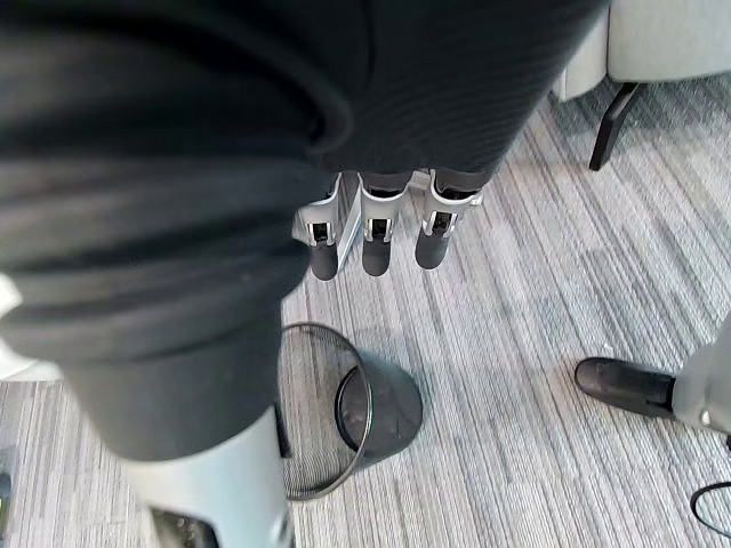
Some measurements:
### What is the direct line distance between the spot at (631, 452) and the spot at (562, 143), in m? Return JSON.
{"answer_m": 0.533}

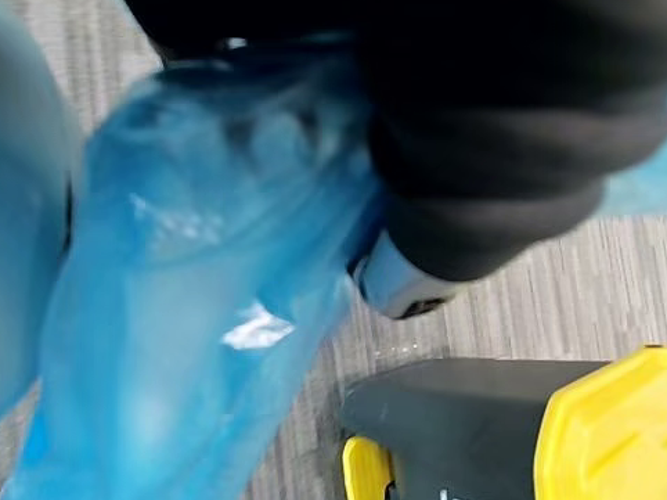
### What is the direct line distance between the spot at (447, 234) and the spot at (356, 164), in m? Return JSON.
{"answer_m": 0.029}

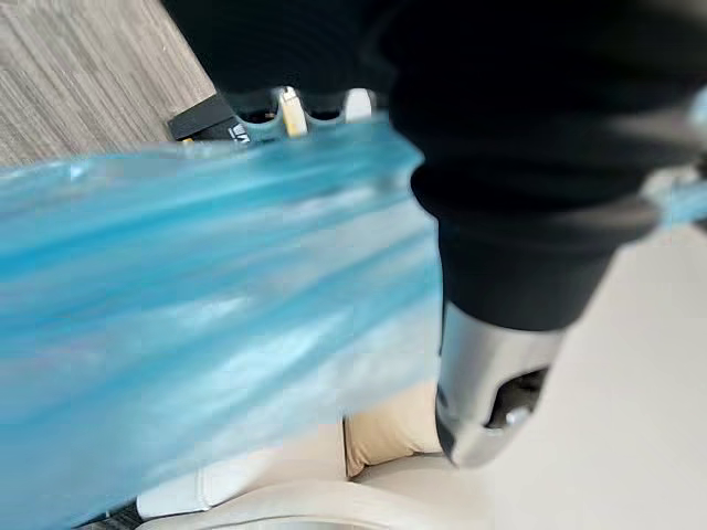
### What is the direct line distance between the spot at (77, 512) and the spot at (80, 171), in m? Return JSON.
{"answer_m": 0.120}

